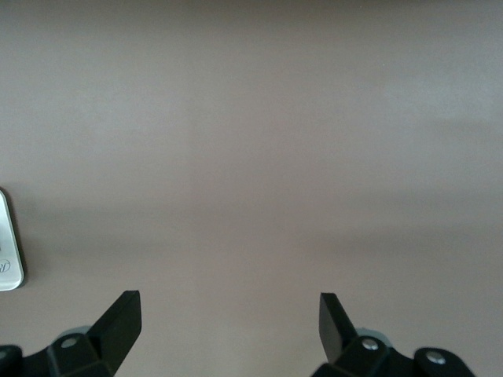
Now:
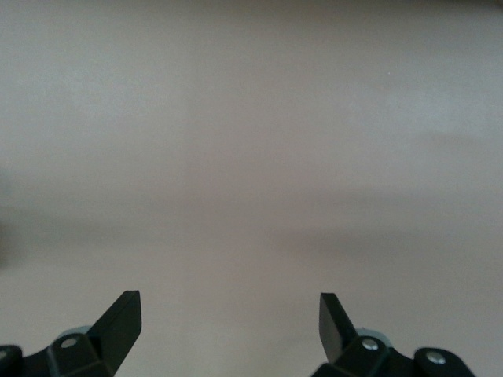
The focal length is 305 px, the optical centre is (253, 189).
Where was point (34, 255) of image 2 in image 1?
[58, 266]
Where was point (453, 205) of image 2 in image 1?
[466, 193]
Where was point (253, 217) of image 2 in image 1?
[259, 219]
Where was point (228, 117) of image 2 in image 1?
[227, 122]
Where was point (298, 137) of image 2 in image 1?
[297, 136]
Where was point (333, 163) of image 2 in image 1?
[335, 159]
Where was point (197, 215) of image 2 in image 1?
[205, 220]
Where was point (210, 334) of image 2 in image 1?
[226, 337]
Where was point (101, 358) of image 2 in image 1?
on the gripper
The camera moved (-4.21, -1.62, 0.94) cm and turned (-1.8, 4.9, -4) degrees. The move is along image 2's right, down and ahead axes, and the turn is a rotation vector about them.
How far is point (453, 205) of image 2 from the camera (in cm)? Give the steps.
In image 1: (466, 193)
Lens distortion: small
With the camera's turn undone = (466, 193) rotated by (1.8, -4.9, 4) degrees = (429, 197)
Disparity in x = 429 − 453 = -24 px
Pixels from centre = 429 − 253 = 176 px
Depth = (focal length × move right − pixels from centre × move ahead) ÷ disparity = (305 × (-4.21) − 176 × 0.94) ÷ (-24) = (-1284.05 − 165.44) ÷ (-24) = -1449.49 ÷ (-24) = 60.4 cm
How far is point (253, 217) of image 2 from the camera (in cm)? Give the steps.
In image 1: (259, 219)
Lens distortion: small
With the camera's turn undone = (259, 219) rotated by (1.8, -4.9, 4) degrees = (231, 209)
Disparity in x = 231 − 253 = -22 px
Pixels from centre = 231 − 253 = -22 px
Depth = (focal length × move right − pixels from centre × move ahead) ÷ disparity = (305 × (-4.21) − (-22) × 0.94) ÷ (-22) = (-1284.05 − (-20.68)) ÷ (-22) = -1263.37 ÷ (-22) = 57.4 cm
